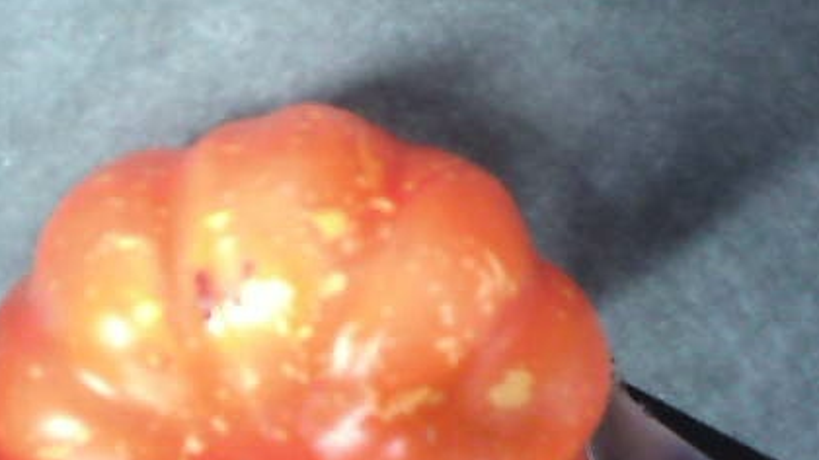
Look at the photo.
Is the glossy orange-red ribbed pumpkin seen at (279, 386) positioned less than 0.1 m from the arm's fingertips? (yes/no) Yes.
